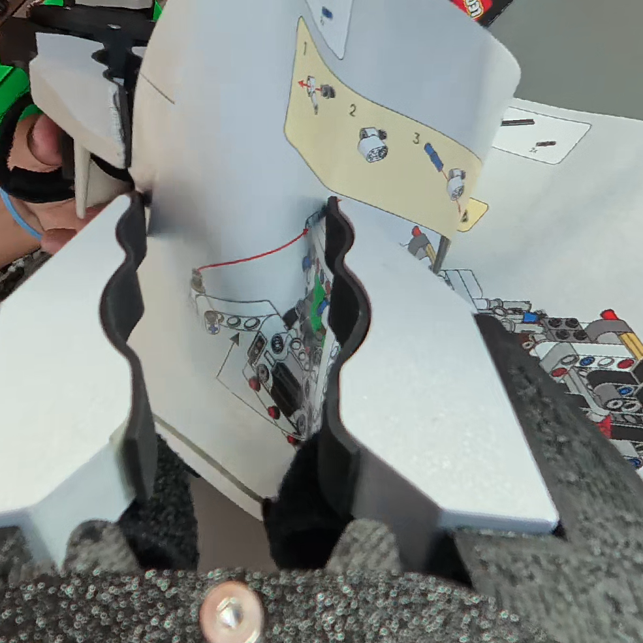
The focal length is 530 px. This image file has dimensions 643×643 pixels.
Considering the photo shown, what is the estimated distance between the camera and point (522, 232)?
0.203 m

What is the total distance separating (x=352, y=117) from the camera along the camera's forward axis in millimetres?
135

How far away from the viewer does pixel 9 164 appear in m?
0.194

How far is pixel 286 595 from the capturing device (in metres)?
0.055

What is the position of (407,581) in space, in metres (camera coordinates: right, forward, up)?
(0.008, 0.058, -0.025)

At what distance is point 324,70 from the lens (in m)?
0.124

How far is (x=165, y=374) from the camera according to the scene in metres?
0.163

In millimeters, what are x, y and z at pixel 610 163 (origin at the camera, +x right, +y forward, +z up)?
(100, 200, 58)

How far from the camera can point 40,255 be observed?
433 mm

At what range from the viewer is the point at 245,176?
0.405 ft

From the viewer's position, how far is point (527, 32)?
0.853 ft
